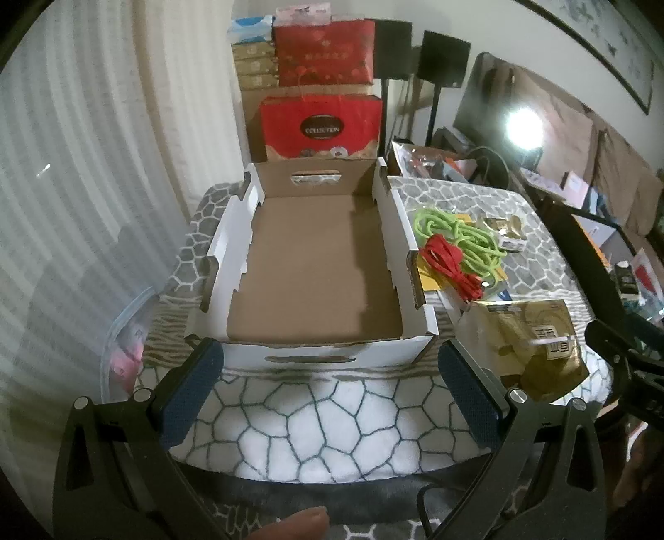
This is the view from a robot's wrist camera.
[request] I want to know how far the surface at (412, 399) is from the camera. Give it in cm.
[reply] 19
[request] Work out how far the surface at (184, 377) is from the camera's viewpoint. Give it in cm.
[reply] 7
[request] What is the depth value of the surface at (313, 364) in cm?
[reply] 21
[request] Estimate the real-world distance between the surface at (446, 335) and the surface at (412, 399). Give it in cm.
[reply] 7
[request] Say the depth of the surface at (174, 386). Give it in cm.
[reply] 7
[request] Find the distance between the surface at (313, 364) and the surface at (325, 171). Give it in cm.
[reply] 25
